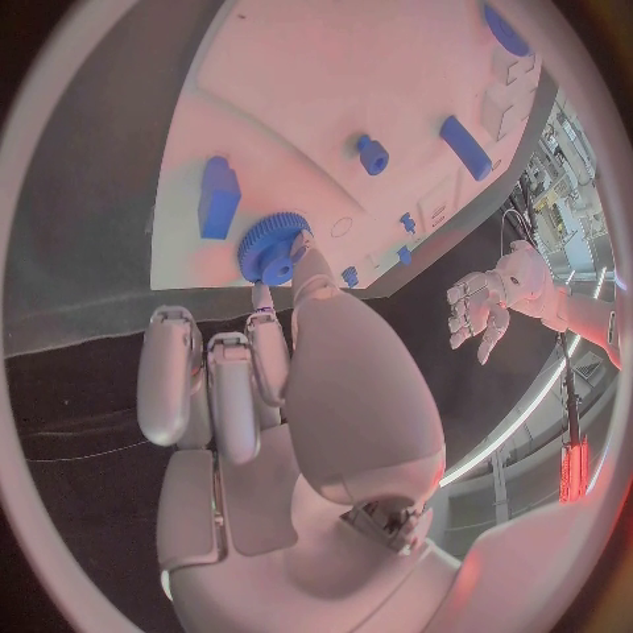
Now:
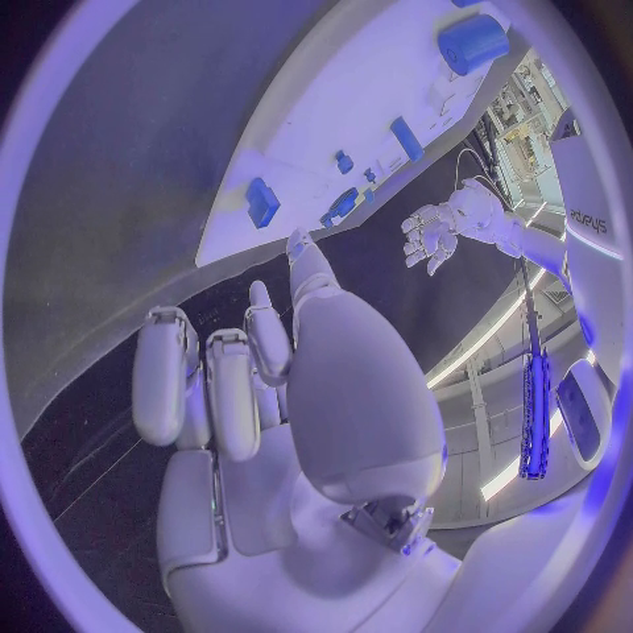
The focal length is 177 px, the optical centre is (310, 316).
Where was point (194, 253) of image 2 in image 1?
[147, 270]
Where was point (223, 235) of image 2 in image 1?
[185, 253]
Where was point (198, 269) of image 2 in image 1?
[161, 294]
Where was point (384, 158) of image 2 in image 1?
[426, 203]
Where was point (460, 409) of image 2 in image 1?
[480, 505]
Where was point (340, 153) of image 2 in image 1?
[365, 138]
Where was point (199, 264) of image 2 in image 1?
[155, 286]
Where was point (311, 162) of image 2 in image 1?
[313, 141]
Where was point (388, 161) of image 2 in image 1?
[430, 208]
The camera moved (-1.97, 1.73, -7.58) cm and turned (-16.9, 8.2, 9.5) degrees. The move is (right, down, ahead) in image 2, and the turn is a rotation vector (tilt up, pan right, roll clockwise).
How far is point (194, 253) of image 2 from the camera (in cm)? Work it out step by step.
Match in image 1: (147, 270)
Lens distortion: too large to triangulate
Depth by eye ≈ 13.9 cm
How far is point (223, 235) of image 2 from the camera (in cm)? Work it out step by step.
Match in image 1: (185, 253)
Lens distortion: too large to triangulate
Depth by eye ≈ 14.9 cm
